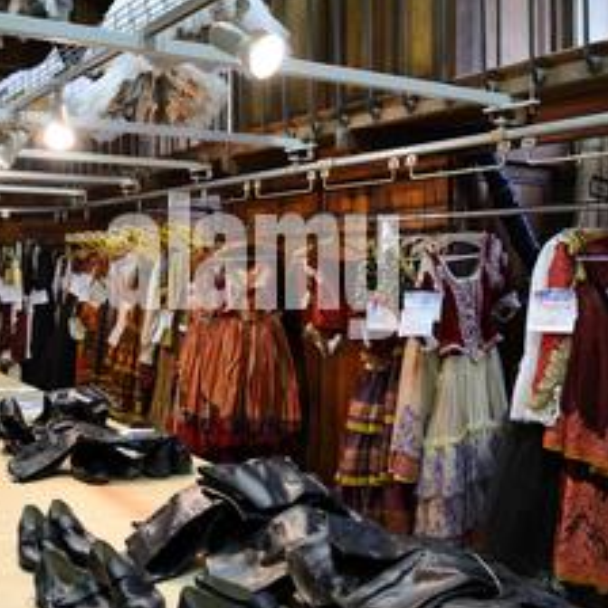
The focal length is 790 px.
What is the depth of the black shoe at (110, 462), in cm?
254.1
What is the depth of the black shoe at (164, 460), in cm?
256.5
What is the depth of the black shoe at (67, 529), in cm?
185.4
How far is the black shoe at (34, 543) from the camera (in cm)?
184.4
